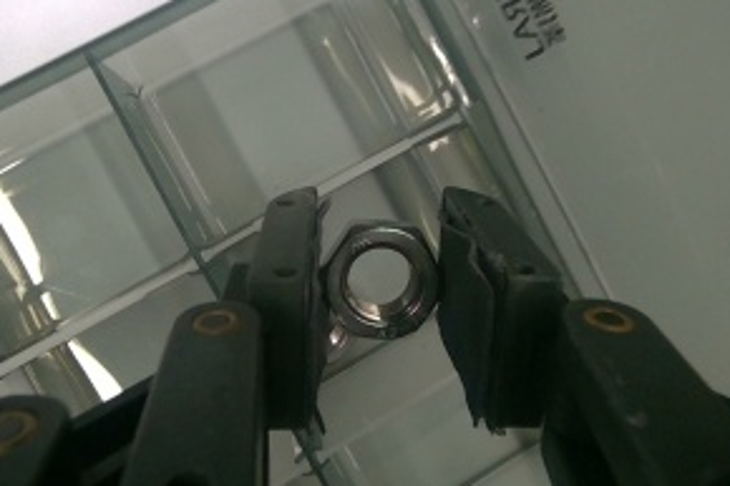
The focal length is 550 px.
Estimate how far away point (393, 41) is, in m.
0.155
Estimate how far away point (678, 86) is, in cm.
15.6
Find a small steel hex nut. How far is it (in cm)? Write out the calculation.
Pixel: (376, 321)
Endpoints: (380, 222), (380, 338)
Apparent size = 338 − 222 = 116 px
True size ≈ 1.9 cm
Depth = focal length × true size / apparent size = 550 × 1.9 / 116 = 9.0 cm
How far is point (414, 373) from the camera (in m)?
0.157
